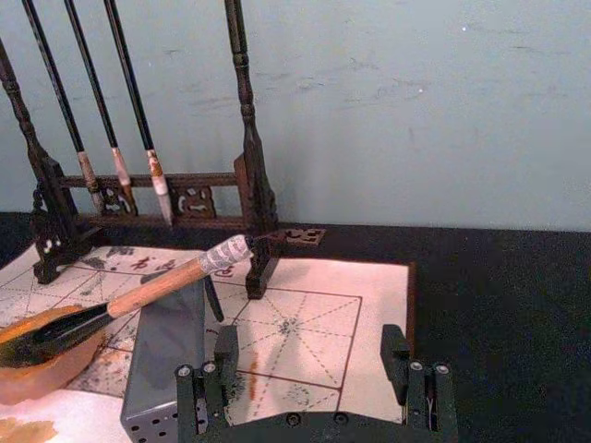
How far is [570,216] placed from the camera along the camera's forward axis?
38.1 cm

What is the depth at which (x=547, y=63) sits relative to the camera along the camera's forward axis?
1.079 ft

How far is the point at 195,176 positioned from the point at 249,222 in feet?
0.24

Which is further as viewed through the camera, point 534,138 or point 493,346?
point 534,138

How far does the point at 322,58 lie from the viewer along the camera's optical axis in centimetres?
38.2

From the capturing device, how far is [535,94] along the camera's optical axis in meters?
0.34

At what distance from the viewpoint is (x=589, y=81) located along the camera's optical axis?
32.6cm

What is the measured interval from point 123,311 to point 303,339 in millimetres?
133

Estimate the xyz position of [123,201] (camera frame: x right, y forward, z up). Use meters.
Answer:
(-0.185, 0.395, 0.022)

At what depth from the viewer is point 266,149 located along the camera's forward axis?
0.45 m

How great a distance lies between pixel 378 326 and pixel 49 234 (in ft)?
1.23

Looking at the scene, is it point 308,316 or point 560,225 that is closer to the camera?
point 308,316

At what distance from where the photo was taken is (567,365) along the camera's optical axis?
24.4 cm

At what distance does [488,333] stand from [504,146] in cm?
20.1

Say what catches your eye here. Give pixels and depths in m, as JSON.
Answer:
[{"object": "brush", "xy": [156, 289], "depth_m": 0.234}]

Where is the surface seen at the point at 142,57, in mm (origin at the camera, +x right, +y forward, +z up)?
(-184, 441, 201)

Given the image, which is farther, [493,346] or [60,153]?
[60,153]

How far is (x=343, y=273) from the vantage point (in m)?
0.36
